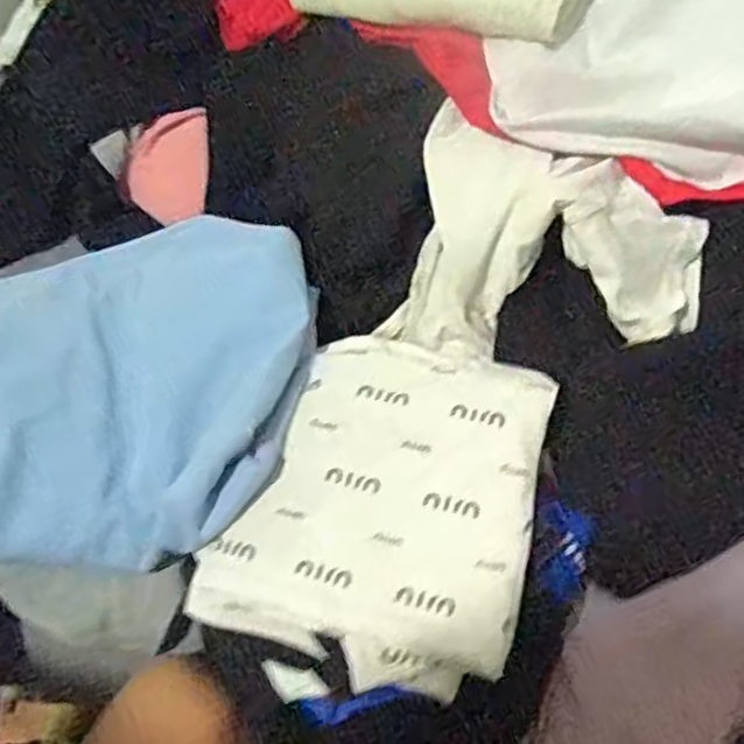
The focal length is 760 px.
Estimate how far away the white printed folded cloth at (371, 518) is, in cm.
43.8
